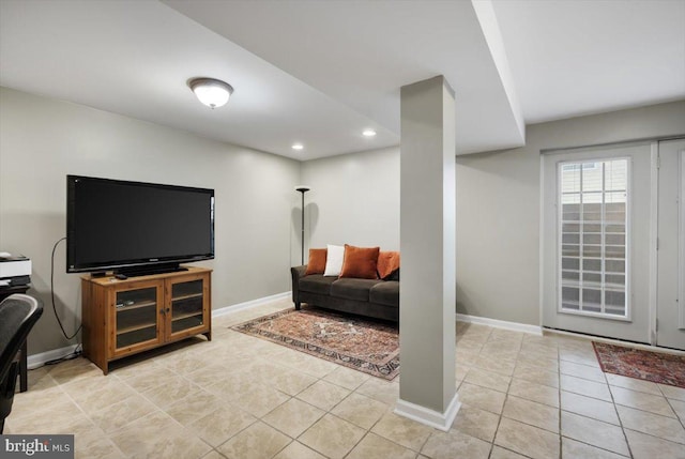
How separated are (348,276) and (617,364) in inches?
116

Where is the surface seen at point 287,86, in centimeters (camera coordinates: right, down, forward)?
(-47, -123, 264)

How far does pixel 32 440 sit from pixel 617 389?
3926mm

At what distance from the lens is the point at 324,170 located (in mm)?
5340

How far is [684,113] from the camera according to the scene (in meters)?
2.93

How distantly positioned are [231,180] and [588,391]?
4.50 meters

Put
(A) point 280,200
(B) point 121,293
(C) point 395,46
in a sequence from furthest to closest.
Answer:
1. (A) point 280,200
2. (B) point 121,293
3. (C) point 395,46

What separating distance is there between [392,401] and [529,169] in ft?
9.99

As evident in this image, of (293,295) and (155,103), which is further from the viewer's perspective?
(293,295)

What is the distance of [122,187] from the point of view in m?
2.89

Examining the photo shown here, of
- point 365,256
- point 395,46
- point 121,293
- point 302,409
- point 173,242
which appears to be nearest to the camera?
point 395,46

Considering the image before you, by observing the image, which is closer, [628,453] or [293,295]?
[628,453]

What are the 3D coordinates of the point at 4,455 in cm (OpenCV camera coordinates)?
(-163, 109, 149)

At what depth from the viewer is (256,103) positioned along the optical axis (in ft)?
9.86

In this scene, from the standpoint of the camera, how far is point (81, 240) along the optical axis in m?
2.66

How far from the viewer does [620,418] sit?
2018 millimetres

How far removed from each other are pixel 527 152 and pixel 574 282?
1.61 m

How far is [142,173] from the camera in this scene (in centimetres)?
352

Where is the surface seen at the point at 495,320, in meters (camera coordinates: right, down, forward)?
(1.91, 1.14, 3.87)

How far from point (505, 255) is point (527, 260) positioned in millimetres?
234

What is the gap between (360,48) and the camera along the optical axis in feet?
5.37

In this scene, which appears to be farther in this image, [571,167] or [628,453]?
[571,167]

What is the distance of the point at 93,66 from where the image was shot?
2303mm
